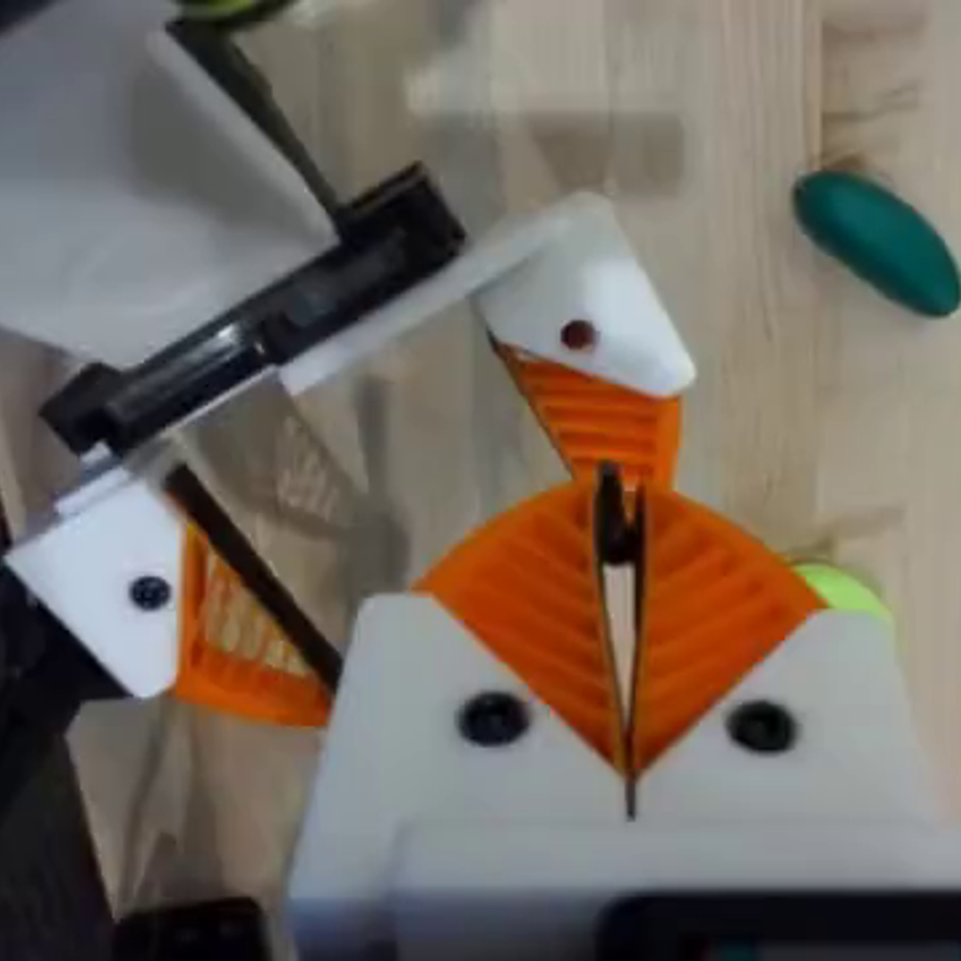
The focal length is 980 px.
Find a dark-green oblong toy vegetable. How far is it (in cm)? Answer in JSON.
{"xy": [876, 241], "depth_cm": 40.9}
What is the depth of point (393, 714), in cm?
13.9
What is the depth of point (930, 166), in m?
0.433
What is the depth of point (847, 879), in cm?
10.3
